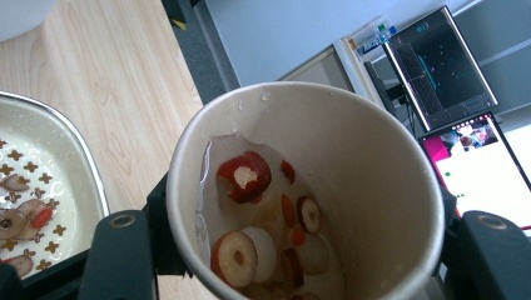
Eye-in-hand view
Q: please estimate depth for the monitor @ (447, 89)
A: Roughly 1.5 m.
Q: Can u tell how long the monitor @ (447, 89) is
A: Roughly 0.6 m.
